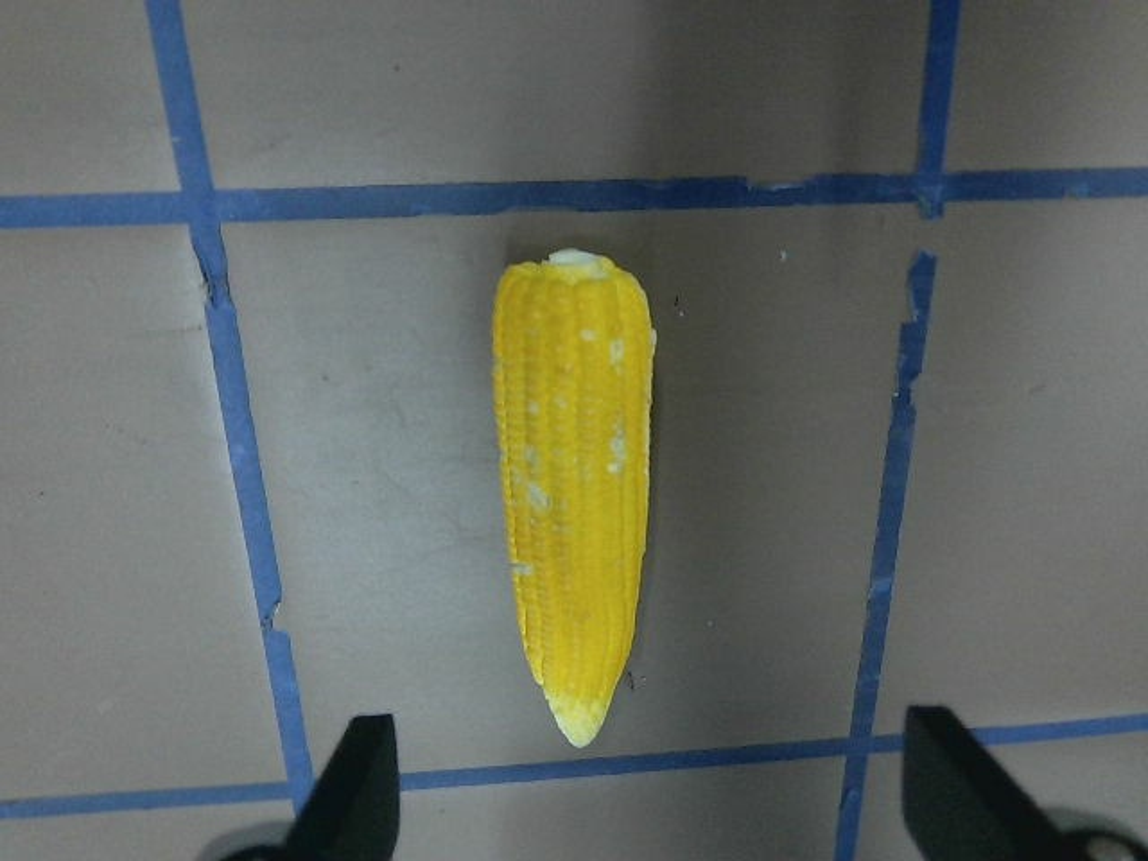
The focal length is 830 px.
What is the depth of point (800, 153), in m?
0.27
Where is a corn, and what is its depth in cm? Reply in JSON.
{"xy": [571, 314], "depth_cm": 23.9}
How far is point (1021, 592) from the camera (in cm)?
34.4
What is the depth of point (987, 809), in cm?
11.4
